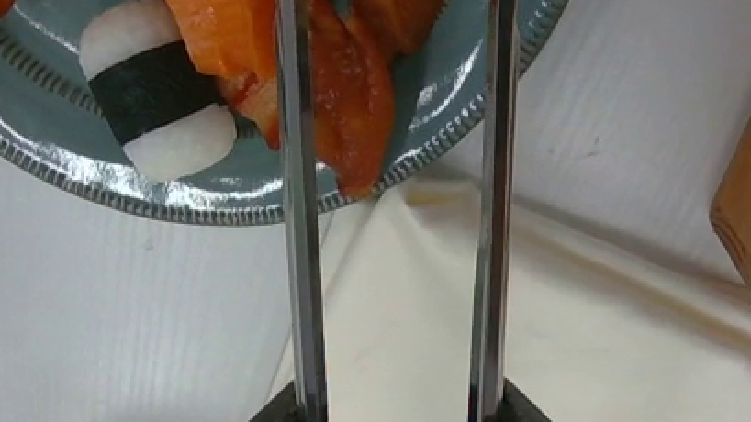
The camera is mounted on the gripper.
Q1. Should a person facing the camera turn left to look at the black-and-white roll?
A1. No.

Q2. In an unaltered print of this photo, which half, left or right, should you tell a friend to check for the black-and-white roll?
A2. Left.

